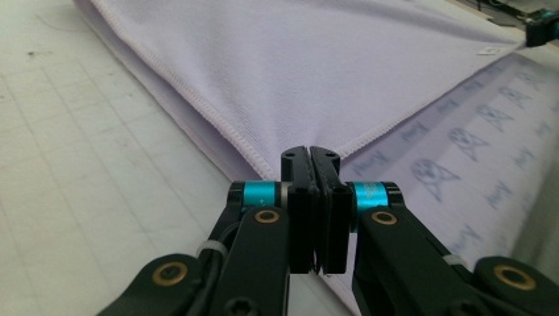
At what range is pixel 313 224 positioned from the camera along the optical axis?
8.2 cm

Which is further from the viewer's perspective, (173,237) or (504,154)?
(504,154)

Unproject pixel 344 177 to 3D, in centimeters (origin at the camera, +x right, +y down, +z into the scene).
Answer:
(3.6, 1.1, 16.1)

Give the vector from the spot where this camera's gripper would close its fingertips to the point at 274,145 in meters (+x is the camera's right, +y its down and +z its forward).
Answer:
(-0.012, -0.015, 0.049)

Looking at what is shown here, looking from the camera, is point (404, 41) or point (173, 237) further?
point (404, 41)

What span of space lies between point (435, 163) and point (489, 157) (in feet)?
0.15

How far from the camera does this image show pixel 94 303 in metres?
0.10

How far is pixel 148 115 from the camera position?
0.545 ft

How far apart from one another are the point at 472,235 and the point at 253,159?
0.402 ft

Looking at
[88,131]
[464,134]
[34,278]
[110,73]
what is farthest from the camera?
[464,134]

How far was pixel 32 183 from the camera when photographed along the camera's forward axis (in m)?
0.13

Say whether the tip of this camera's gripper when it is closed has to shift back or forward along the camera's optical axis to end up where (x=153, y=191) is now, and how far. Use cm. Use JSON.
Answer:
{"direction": "forward", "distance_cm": 2.2}

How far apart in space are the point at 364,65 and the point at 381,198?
0.632ft

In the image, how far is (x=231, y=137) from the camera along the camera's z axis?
14.7cm

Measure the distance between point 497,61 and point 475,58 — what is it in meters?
0.03

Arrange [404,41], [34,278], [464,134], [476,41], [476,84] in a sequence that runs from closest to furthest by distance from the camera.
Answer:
[34,278] → [464,134] → [476,84] → [404,41] → [476,41]

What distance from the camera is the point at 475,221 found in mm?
157

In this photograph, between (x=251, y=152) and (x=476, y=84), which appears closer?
(x=251, y=152)

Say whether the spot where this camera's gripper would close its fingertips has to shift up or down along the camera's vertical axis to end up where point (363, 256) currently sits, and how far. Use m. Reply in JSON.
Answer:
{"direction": "down", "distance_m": 0.017}

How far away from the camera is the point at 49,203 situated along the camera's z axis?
12.3cm

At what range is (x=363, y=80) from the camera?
0.752 ft

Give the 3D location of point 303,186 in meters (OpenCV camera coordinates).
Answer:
(0.007, 0.008, 0.082)

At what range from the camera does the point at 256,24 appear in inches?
9.58

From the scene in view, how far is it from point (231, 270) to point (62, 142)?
0.14 metres

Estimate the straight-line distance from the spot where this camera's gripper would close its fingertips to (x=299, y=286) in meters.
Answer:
0.05

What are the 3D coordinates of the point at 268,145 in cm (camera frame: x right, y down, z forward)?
(-0.6, -0.7, 16.0)

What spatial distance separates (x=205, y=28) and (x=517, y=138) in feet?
0.84
